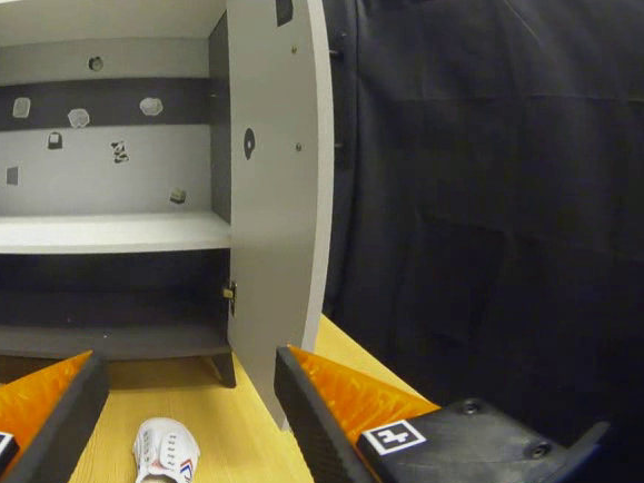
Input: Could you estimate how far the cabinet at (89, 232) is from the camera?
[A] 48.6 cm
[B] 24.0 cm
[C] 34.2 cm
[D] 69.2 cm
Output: [A] 48.6 cm
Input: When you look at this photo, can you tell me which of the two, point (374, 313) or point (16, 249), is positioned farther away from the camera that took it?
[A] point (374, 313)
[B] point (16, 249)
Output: [A] point (374, 313)
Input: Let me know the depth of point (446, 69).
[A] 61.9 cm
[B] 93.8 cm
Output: [B] 93.8 cm
